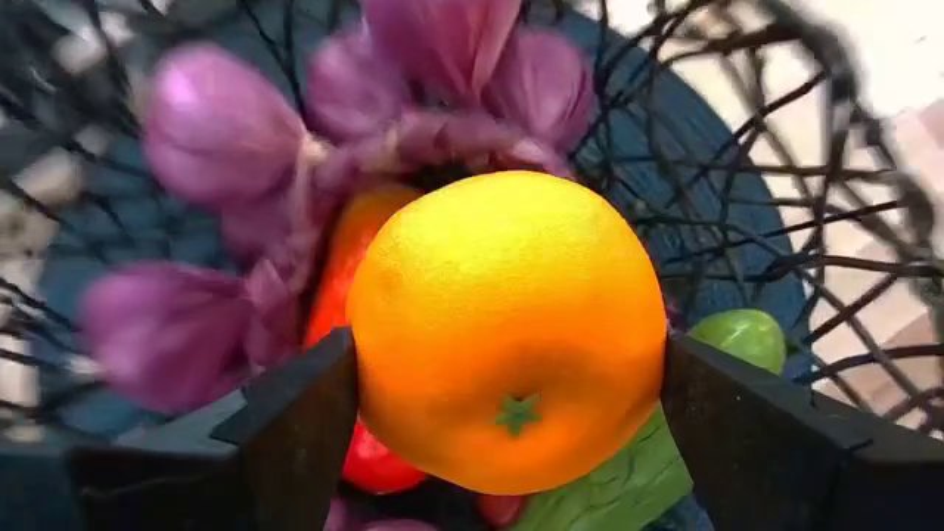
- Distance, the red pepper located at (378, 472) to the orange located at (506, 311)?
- Approximately 10.1 cm.
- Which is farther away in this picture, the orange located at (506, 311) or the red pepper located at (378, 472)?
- The more distant is the red pepper.
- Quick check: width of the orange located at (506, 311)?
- Somewhere near 6.4 cm.
